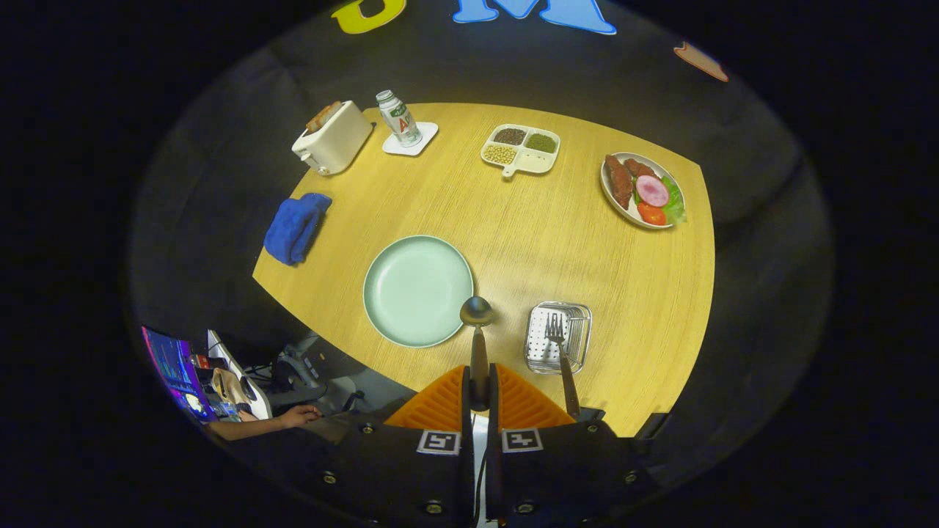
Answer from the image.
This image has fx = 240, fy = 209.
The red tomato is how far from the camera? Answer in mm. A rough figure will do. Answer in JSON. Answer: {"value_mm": 366}
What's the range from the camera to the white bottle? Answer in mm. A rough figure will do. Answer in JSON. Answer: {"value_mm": 392}
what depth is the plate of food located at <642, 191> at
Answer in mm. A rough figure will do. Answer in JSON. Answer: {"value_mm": 372}
